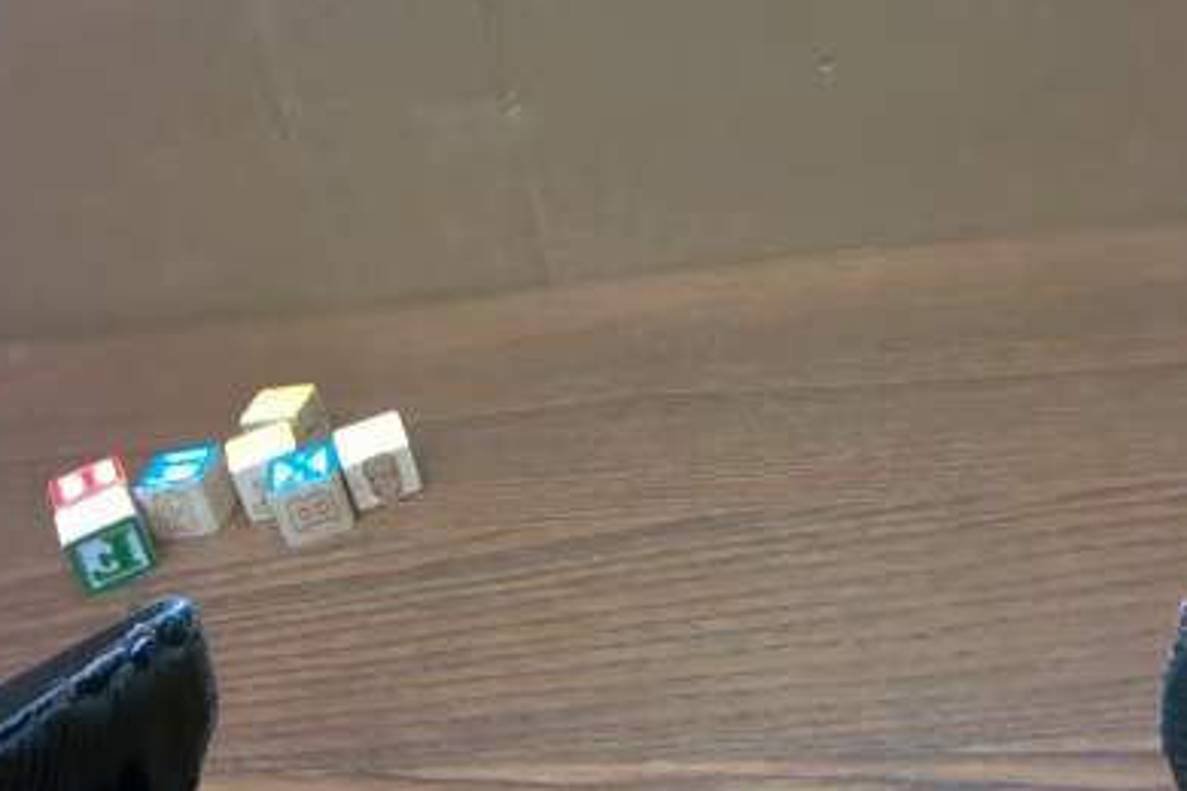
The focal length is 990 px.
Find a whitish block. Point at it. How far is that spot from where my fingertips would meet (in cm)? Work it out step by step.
Where the fingertips would meet: at (680, 656), depth ≈ 9.5 cm
Whitish block: at (187, 494), depth ≈ 44.1 cm
Ahead = object depth − fingertip depth = 44.1 − 9.5 = 34.6 cm
Right of the fingertips ≈ -22.2 cm
Down from the fingertips ≈ 5.5 cm
Total distance = √(ahead² + right² + down²) = √(34.6² + (-22.2)² + 5.5²) = 41.5 cm
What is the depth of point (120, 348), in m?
0.67
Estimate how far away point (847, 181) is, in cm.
60.7
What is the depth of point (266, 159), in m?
0.63
